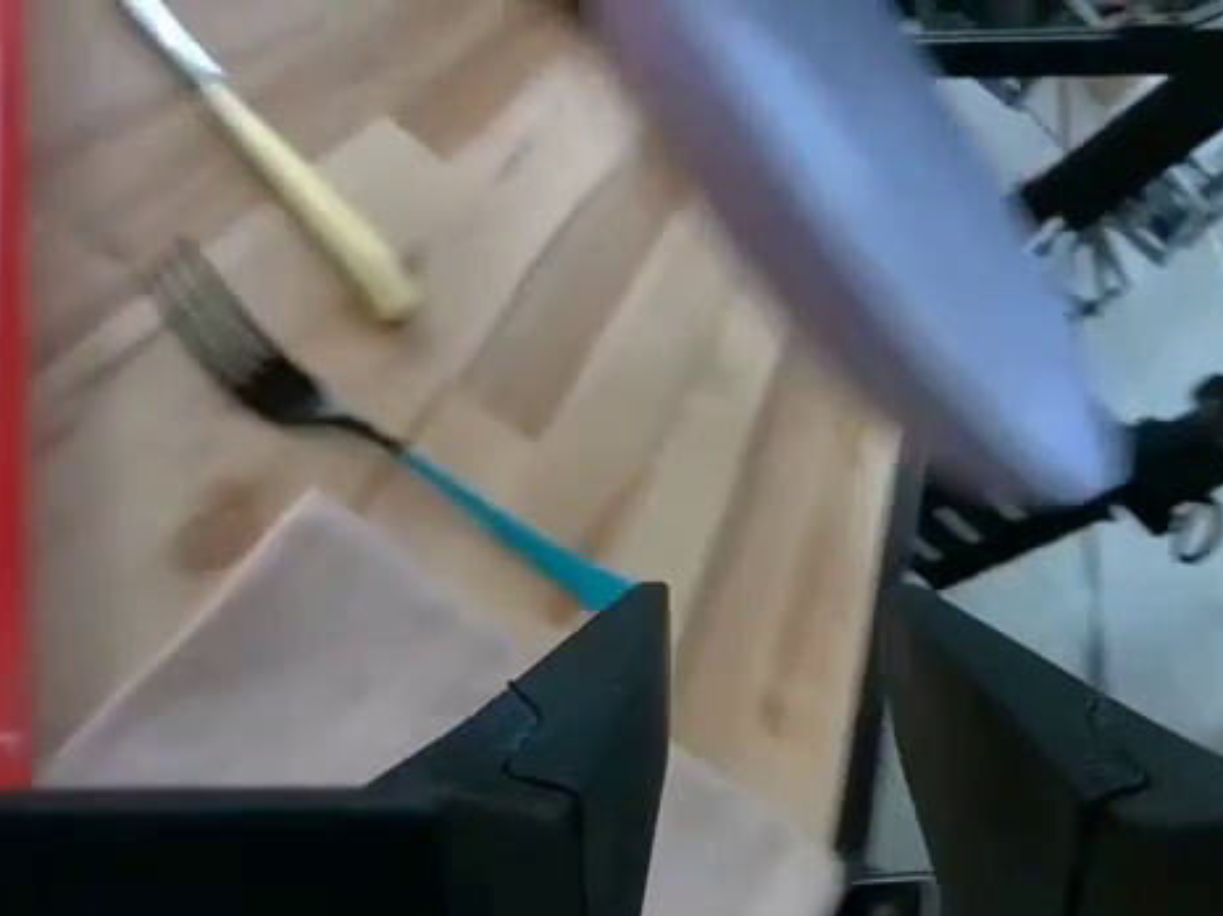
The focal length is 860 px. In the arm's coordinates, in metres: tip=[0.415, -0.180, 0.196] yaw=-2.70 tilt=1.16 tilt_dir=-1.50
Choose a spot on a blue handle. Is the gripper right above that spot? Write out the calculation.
Blue handle: at (556, 567)
Where the gripper would land: (293, 899)
Error right in the picture ≈ 0.057 m
Error up in the picture ≈ 0.121 m
Picture right, in the arm's axes = (cos(yaw), sin(yaw)) = (cos(-2.70), sin(-2.70)) = (-0.904, -0.427)
Picture up, in the arm's axes = (-sin(yaw), cos(yaw)) = (0.427, -0.904)
Move = error right * picture right + error up * picture up = 0.057 * (-0.904, -0.427) + 0.121 * (0.427, -0.904) = (0.000, -0.134) m
Goal = tip + move = (0.415, -0.180) + (0.000, -0.134) = (0.415, -0.314) m
Length of the move = sqrt(0.000^2 + (-0.134)^2) = 0.134 m
Lined up (within 0.02 m)? 0.134 >= 0.02, so no
